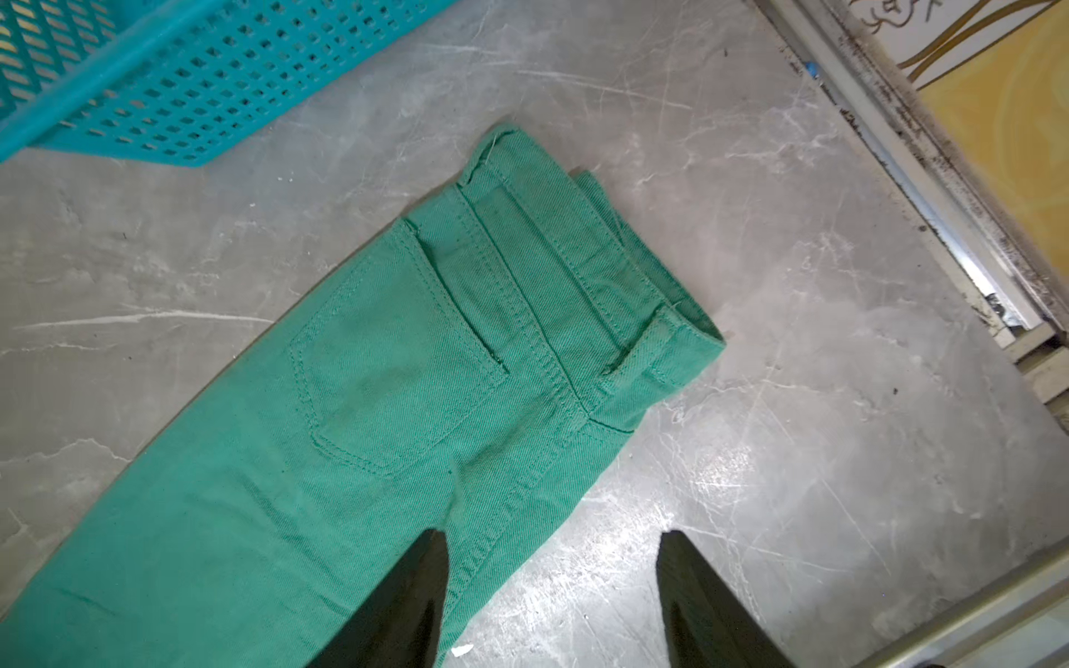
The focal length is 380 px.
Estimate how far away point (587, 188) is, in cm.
24.3
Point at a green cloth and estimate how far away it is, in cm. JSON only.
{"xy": [443, 395], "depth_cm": 25.8}
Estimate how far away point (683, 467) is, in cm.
24.5
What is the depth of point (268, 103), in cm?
25.3
